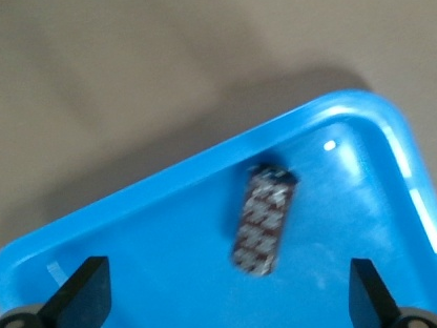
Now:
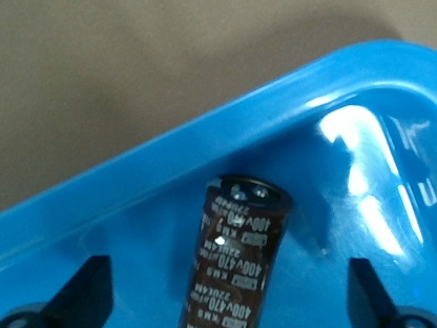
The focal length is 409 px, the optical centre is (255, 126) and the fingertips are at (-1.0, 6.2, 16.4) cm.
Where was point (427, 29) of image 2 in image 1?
[381, 78]
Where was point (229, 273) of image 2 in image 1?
[261, 219]
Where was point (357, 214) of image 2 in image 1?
[341, 189]
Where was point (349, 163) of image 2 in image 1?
[334, 156]
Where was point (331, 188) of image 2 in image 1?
[324, 171]
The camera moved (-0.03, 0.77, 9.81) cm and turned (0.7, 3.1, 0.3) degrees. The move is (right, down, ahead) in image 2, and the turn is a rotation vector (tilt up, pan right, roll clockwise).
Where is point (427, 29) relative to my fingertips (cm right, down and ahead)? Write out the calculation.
Same point in image 1: (381, 78)
Lens distortion: small
Without the rotation = (381, 78) rotated by (-0.7, -3.1, -0.3) degrees = (357, 83)
Disparity in x = 357 - 427 = -70 px
Pixels from centre = 357 - 255 = 102 px
Depth = (focal length * move right - pixels from centre * move ahead) / disparity = (409 * (-0.03) - 102 * 9.81) / (-70) = (-12.27 - 1000.62) / (-70) = -1012.89 / (-70) = 14.5 cm
Right of the camera = (x - centre x) * depth / focal length = (427 - 255) * 14.5 / 409 = 6.1 cm
Down from the camera = (y - centre y) * depth / focal length = (29 - 126) * 14.5 / 409 = -3.4 cm
Offset = (right, down, depth) - fingertips = (6.1, -3.4, 14.5) - (-1.0, 6.2, 16.4) = (7.1, -9.6, -1.9) cm
Between the fingers? no
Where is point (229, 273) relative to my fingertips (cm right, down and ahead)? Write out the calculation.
Same point in image 1: (261, 219)
Lens distortion: small
Without the rotation = (261, 219) rotated by (-0.7, -3.1, -0.3) degrees = (239, 224)
Disparity in y = 224 - 273 = -49 px
Pixels from centre = 224 - 126 = 98 px
Depth = (focal length * move down - pixels from centre * move ahead) / disparity = (409 * 0.77 - 98 * 9.81) / (-49) = (314.93 - 961.38) / (-49) = -646.45 / (-49) = 13.2 cm
Right of the camera = (x - centre x) * depth / focal length = (229 - 255) * 13.2 / 409 = -0.8 cm
Down from the camera = (y - centre y) * depth / focal length = (273 - 126) * 13.2 / 409 = 4.7 cm
Offset = (right, down, depth) - fingertips = (-0.8, 4.7, 13.2) - (-1.0, 6.2, 16.4) = (0.2, -1.5, -3.2) cm
Between the fingers? maybe
